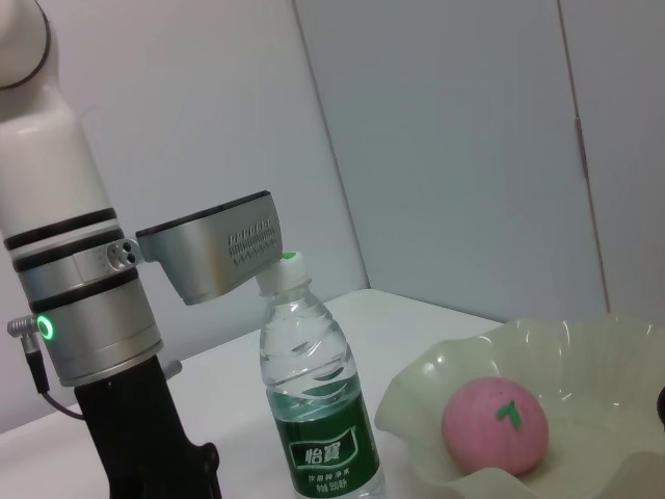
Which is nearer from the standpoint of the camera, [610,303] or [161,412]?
[161,412]

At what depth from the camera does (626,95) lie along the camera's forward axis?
465 millimetres

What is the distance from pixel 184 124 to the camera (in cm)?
80.2

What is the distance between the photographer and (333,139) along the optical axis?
0.860 meters

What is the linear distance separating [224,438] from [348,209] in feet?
1.348

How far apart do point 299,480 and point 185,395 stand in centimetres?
31.3

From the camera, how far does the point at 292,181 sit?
85.9cm

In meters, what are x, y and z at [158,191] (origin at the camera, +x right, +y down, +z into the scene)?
(-0.229, -0.075, 0.799)

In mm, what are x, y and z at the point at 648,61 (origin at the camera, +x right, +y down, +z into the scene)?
(215, -132, 443)

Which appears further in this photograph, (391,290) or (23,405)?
(391,290)

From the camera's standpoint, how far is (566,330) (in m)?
0.495

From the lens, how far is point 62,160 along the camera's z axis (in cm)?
30.7

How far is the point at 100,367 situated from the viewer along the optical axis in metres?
0.305

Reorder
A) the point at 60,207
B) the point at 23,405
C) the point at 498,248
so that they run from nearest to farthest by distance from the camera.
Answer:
the point at 60,207 → the point at 498,248 → the point at 23,405

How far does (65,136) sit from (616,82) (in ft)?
1.245

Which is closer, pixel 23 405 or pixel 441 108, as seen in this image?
pixel 441 108

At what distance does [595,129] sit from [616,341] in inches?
6.47

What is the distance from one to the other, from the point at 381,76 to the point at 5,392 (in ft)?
1.848

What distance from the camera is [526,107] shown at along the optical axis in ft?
1.804

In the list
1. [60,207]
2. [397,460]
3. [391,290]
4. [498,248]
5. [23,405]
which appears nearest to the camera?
[60,207]

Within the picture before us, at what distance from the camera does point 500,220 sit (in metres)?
0.621

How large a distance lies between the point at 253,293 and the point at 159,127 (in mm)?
247

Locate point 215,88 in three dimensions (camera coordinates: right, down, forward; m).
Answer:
(-0.159, -0.208, 0.811)
